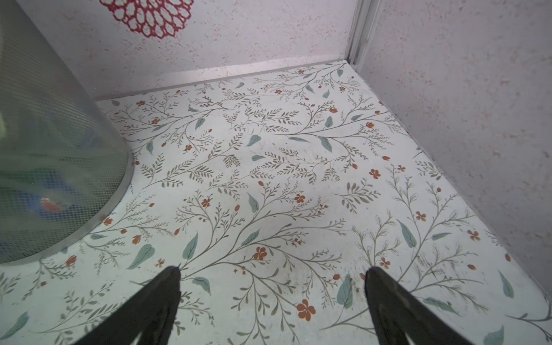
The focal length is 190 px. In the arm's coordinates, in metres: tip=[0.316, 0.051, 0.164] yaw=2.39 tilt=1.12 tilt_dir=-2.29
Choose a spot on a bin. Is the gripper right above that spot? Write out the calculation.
Bin: pixel (54, 149)
Going straight down, the gripper lands at: (282, 304)
Offset right in the image ≈ -0.236 m
Offset up in the image ≈ 0.124 m
Image right, in the arm's axes = (cos(yaw), sin(yaw)) = (cos(2.39), sin(2.39)) = (-0.731, 0.683)
Image up, in the arm's axes = (-sin(yaw), cos(yaw)) = (-0.683, -0.731)
Move = offset right * image right + offset up * image up = -0.236 * (-0.731, 0.683) + 0.124 * (-0.683, -0.731) = (0.088, -0.252) m
New position = tip + move = (0.316, 0.051) + (0.088, -0.252) = (0.404, -0.201) m
Length of the move = sqrt(0.088^2 + (-0.252)^2) = 0.267 m
Lined up (within 0.02 m)? 0.267 >= 0.02, so no
